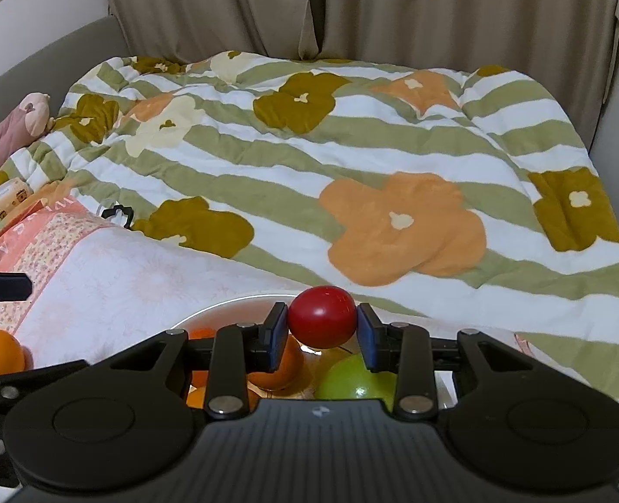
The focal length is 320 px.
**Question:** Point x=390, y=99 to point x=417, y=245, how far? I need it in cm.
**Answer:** Roughly 39.3 cm in a straight line.

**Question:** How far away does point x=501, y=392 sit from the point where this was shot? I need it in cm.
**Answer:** Depth: 5.6 cm.

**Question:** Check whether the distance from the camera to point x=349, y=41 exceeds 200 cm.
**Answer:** no

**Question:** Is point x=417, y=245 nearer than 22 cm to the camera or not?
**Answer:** no

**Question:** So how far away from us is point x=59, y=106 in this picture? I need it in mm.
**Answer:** It's about 932 mm away.

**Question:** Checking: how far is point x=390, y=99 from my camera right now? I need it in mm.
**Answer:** Looks like 666 mm.

